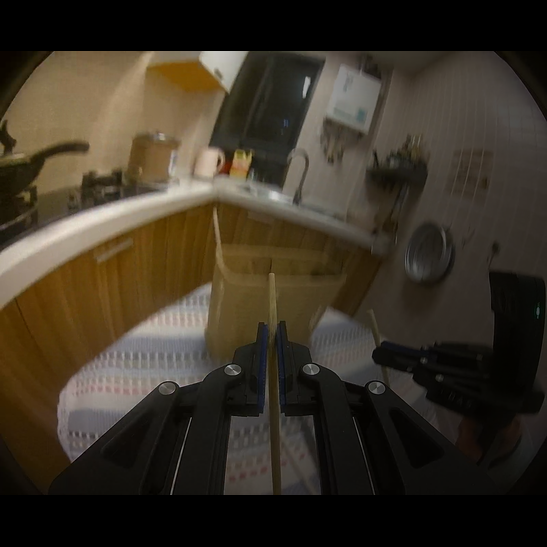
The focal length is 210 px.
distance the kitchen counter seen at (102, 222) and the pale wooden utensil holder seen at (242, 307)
36.2 centimeters.
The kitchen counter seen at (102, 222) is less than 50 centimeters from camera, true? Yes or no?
Yes.
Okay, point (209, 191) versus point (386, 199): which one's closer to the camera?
Point (209, 191).
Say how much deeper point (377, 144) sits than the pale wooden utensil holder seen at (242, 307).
93.2 centimeters.
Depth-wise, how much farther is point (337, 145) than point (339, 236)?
20.7 centimeters.
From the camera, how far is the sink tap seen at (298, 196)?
140.2 centimeters.
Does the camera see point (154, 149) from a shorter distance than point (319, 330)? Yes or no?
No.
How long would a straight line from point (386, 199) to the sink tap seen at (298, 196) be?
62.4 centimeters.
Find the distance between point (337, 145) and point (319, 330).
150.0 centimeters.
